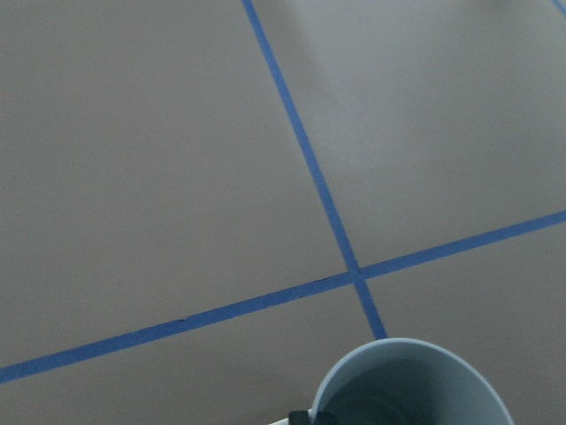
Can you tell how far the surface at <16, 188> is from the camera? 32.5 centimetres
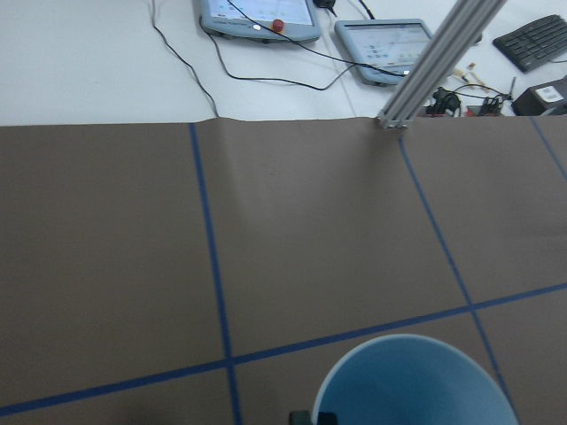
Can you tell how far the surface at <337, 305> is from the camera? 60.4 centimetres
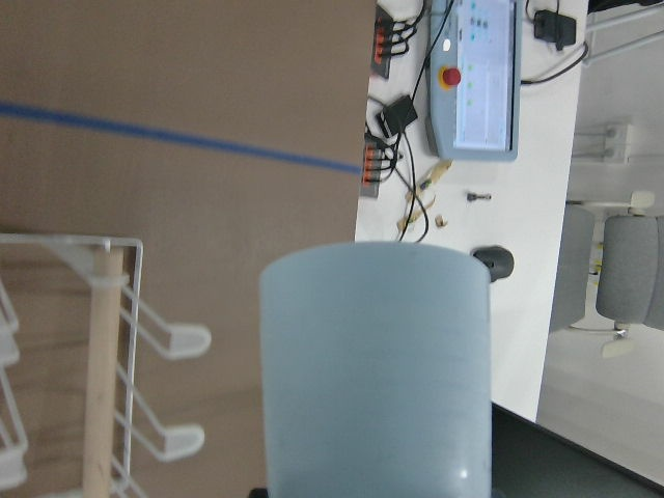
Can you tell how far the surface at <2, 252> is from the camera? 35.6 centimetres
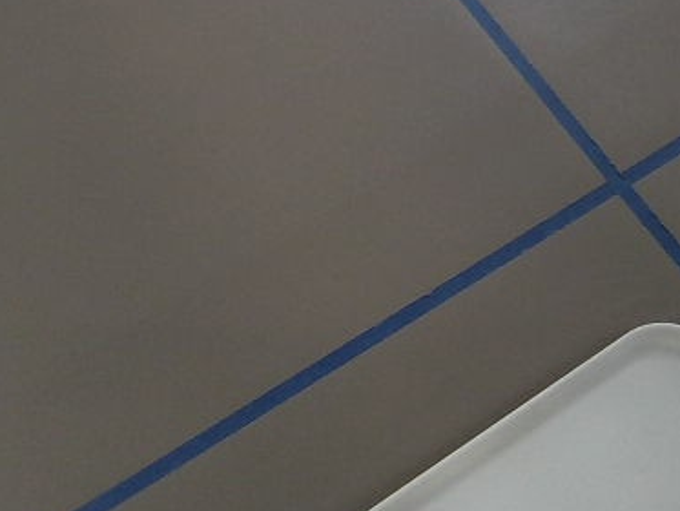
Can you tell how far the surface at <95, 385> is from the camera? 49.1 centimetres
